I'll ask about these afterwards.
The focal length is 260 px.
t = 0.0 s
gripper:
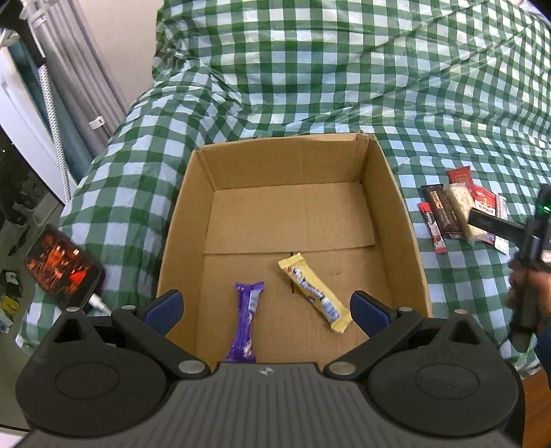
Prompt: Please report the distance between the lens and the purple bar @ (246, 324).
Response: 0.293 metres

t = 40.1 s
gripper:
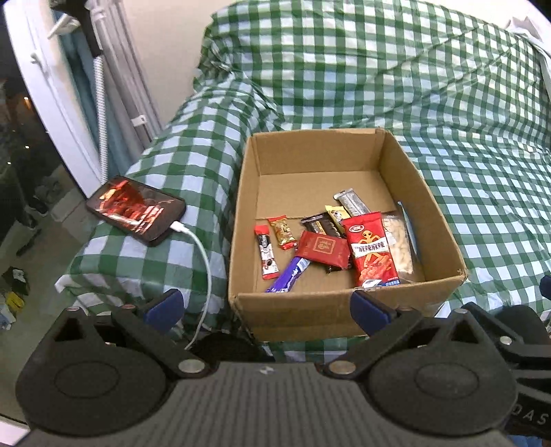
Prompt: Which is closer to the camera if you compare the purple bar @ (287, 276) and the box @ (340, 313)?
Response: The box

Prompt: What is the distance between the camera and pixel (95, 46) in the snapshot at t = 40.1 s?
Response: 0.438 metres

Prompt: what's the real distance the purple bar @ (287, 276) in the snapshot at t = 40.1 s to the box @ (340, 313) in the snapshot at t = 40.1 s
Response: 0.097 metres

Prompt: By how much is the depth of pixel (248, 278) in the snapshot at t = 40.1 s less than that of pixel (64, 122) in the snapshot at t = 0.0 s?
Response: 0.194 metres

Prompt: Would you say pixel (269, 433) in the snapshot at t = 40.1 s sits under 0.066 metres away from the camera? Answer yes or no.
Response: Yes

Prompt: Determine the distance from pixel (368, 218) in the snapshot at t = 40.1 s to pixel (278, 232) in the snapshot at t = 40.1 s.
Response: 0.148 metres

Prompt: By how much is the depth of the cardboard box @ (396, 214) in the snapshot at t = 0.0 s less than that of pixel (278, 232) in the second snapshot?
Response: 0.137 metres

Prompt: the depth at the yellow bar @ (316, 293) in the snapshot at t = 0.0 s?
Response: 0.303 metres

